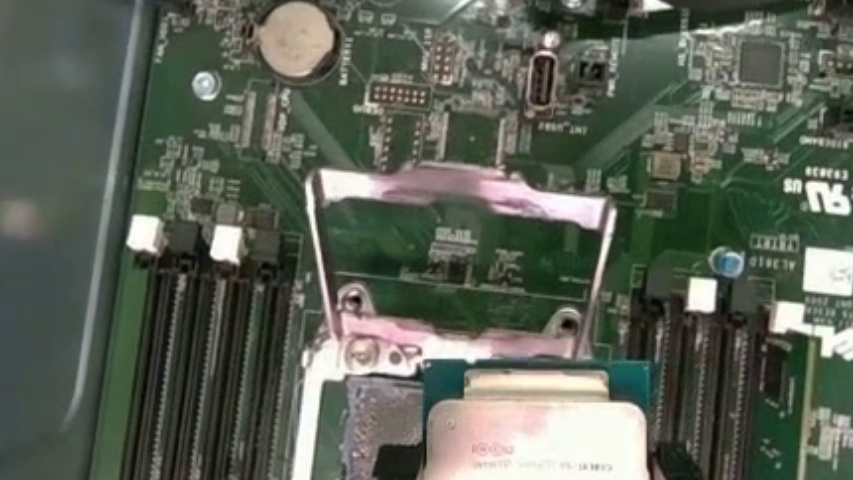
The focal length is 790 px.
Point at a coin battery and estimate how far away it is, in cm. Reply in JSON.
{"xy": [294, 34], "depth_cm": 20.5}
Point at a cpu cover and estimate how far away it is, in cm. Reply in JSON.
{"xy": [459, 193], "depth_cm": 20.7}
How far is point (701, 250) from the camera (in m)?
0.20
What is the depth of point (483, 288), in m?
0.20
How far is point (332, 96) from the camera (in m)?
0.21
